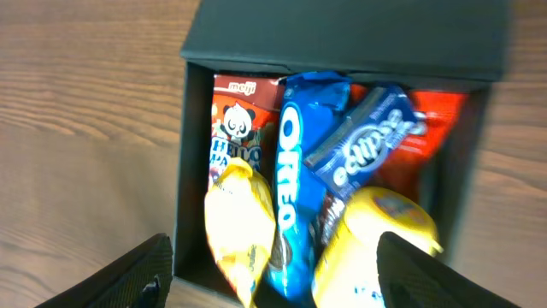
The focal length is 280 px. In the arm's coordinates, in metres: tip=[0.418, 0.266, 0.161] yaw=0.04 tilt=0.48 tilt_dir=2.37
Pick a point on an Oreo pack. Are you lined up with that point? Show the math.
Oreo pack: pixel (294, 171)
Where the gripper would land: (324, 189)
Offset right in the image ≈ -0.018 m
Offset up in the image ≈ 0.014 m
Image right, in the arm's axes = (cos(yaw), sin(yaw)) = (cos(0.04), sin(0.04)) = (0.999, 0.040)
Image up, in the arm's axes = (-sin(yaw), cos(yaw)) = (-0.040, 0.999)
Move = offset right × image right + offset up × image up = -0.018 × (0.999, 0.040) + 0.014 × (-0.040, 0.999) = (-0.019, 0.013) m
Goal = tip + move = (0.418, 0.266) + (-0.019, 0.013) = (0.399, 0.279) m
Length of the move = √((-0.019)² + 0.013²) = 0.023 m
Lined up (within 0.02 m)? 0.023 ≥ 0.02, so no
